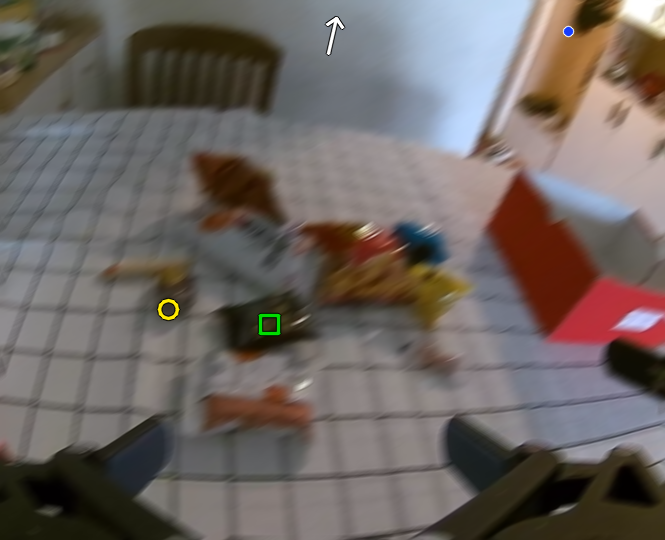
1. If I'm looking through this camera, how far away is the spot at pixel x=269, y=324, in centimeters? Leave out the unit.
33.3
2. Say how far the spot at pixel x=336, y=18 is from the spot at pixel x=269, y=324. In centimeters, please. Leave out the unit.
112.4
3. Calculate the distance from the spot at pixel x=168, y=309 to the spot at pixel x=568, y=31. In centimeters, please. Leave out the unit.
343.0
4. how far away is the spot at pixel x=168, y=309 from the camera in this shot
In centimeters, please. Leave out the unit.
33.8
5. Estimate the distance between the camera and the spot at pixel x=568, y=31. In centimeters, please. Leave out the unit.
248.0
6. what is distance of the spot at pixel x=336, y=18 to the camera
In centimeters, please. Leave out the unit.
111.9
